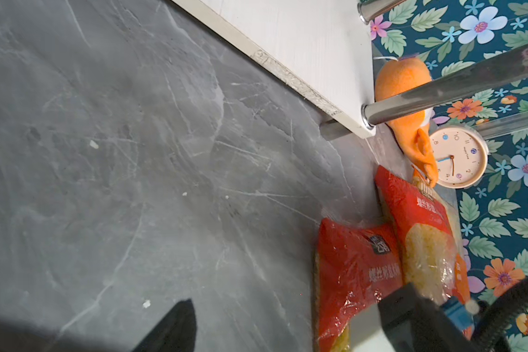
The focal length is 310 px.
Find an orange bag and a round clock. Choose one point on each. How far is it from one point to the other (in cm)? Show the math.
Orange bag: pixel (357, 255), depth ≈ 33.0 cm
Round clock: pixel (459, 145), depth ≈ 63.0 cm
Gap in the image plane ≈ 27.7 cm
Depth gap = 63.0 − 33.0 = 30.0 cm
Straight-line distance = √(gap in the image plane² + depth gap²) = √(27.7² + 30.0²) = 40.8 cm
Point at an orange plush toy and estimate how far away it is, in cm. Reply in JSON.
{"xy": [404, 74], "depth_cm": 49.7}
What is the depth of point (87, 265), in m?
0.185
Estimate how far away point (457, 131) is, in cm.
62.5
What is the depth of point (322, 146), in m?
0.404
